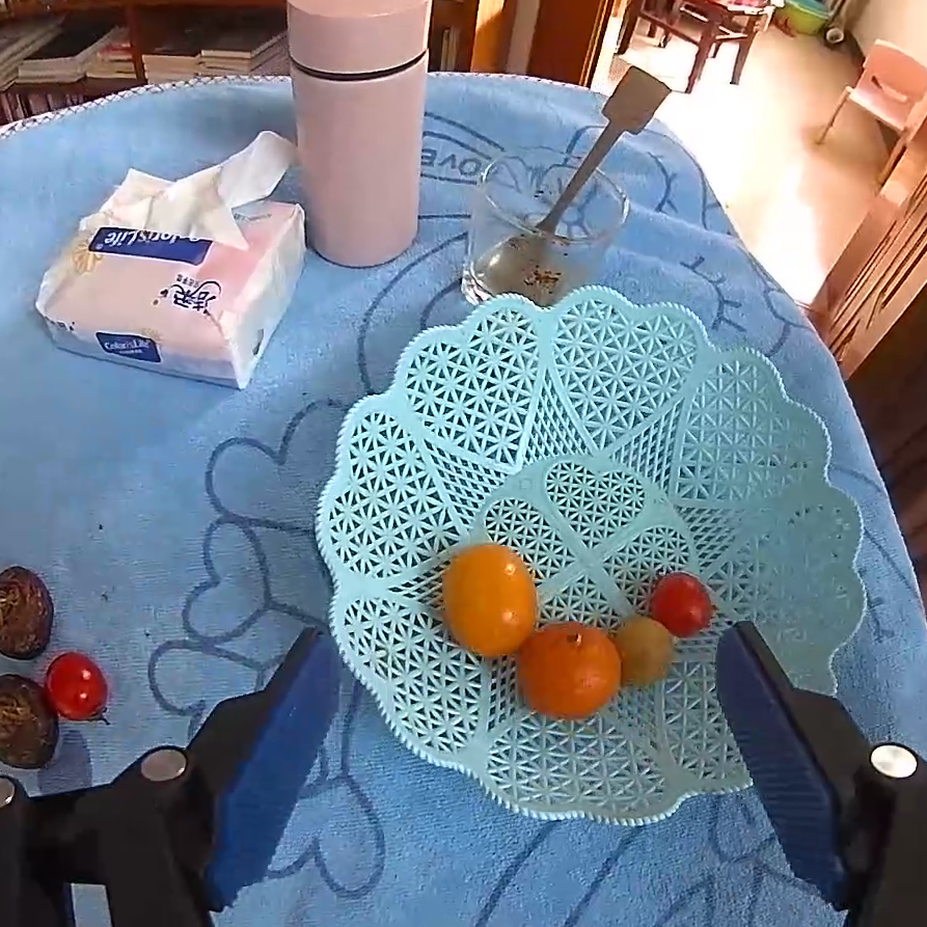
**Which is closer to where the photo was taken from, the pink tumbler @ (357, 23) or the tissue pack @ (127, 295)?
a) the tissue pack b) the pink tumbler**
b

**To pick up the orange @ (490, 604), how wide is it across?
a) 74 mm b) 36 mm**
b

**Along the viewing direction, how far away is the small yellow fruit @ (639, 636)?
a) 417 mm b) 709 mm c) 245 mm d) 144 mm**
c

